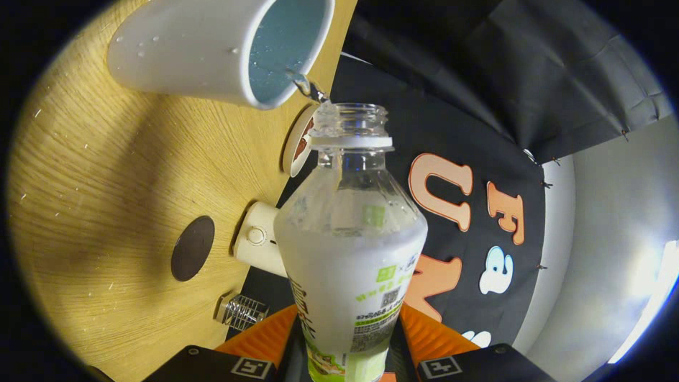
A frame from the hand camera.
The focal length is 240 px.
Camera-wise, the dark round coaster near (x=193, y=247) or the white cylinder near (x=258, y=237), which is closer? The dark round coaster
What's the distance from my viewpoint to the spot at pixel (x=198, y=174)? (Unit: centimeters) About 20.4 cm
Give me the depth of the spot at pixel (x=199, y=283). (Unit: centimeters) About 27.0 cm
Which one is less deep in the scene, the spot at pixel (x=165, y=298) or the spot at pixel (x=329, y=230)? The spot at pixel (x=329, y=230)
